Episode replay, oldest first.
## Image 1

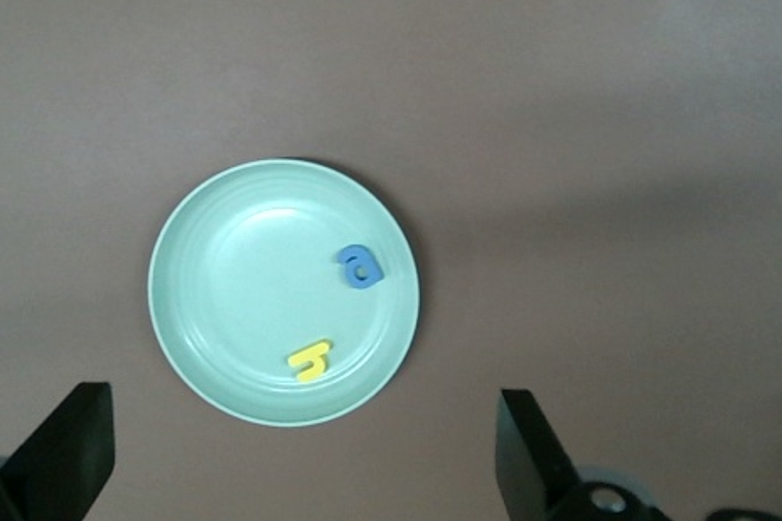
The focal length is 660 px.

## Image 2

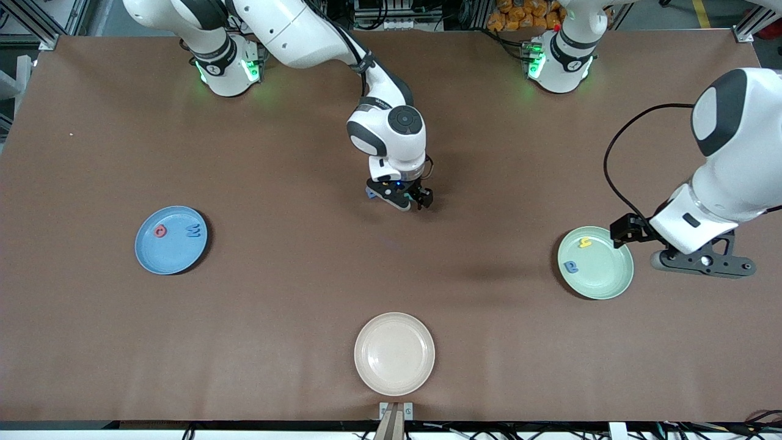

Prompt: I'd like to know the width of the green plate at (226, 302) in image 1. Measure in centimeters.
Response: 20.1

